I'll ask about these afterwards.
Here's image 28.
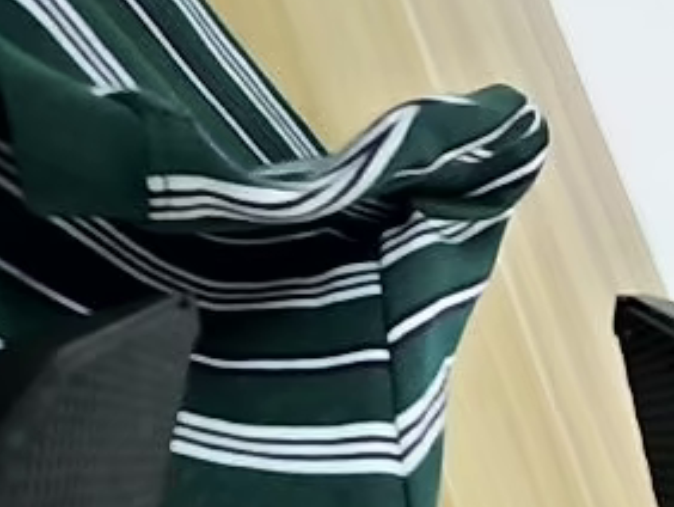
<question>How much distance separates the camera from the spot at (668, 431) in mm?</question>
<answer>82</answer>
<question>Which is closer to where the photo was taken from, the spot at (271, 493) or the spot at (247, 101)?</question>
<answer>spot at (271, 493)</answer>
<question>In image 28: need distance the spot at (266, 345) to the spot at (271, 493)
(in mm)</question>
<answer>39</answer>
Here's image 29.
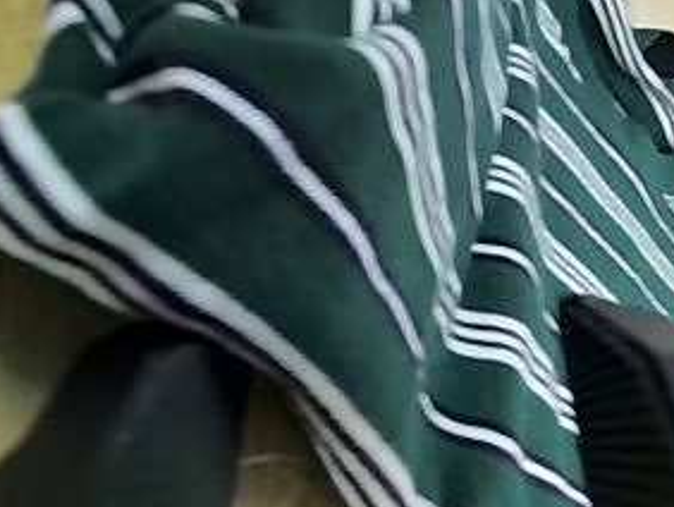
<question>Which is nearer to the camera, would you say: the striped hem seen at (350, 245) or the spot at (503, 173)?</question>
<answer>striped hem seen at (350, 245)</answer>
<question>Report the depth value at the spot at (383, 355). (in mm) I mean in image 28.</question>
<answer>187</answer>
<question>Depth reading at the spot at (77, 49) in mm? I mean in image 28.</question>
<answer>182</answer>
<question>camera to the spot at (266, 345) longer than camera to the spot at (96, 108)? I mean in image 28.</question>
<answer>yes</answer>
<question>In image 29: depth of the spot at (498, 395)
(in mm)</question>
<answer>148</answer>
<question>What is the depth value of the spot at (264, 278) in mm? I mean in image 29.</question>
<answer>82</answer>
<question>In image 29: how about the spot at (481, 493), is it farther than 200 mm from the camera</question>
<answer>no</answer>
